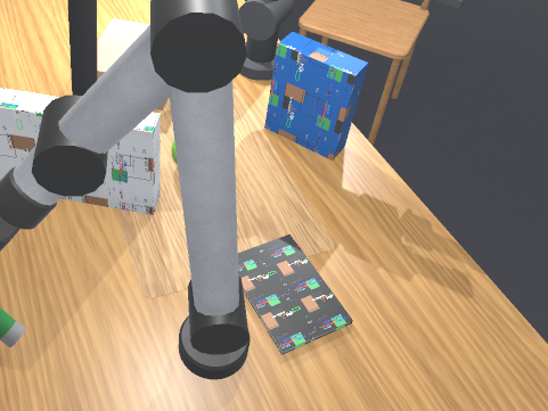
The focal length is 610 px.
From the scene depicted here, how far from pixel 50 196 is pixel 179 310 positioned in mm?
362

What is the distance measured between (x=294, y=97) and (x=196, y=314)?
0.55 metres

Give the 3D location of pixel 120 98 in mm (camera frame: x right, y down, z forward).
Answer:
(-149, -103, 570)

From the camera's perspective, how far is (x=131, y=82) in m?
0.55

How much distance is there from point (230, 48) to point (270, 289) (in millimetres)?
589

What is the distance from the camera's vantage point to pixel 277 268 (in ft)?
3.45

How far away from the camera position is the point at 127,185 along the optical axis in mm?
1053

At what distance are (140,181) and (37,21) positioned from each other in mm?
729

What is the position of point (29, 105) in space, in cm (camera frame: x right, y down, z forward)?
(-40.5, -16.4, 96.2)

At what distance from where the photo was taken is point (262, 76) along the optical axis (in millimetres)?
1419

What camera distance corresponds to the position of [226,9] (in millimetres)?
487

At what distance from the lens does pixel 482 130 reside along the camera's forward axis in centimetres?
274.9

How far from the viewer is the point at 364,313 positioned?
102.7 centimetres

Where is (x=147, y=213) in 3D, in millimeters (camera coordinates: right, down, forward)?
(-232, 15, 1102)

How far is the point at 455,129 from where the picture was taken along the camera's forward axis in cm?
273.0

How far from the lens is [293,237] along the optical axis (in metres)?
1.11
